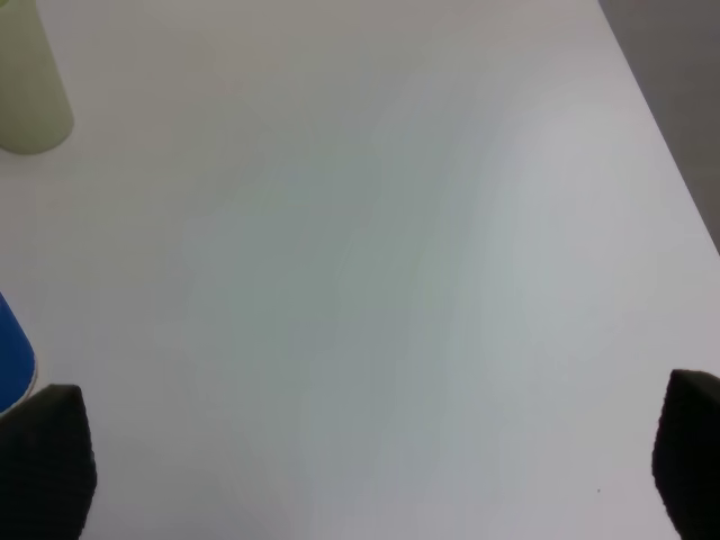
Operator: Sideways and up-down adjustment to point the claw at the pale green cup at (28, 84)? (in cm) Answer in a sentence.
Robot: I'd say 19.6 centimeters left and 2.3 centimeters up.
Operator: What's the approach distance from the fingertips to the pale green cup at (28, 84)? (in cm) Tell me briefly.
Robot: About 31.5 centimeters along the axis.
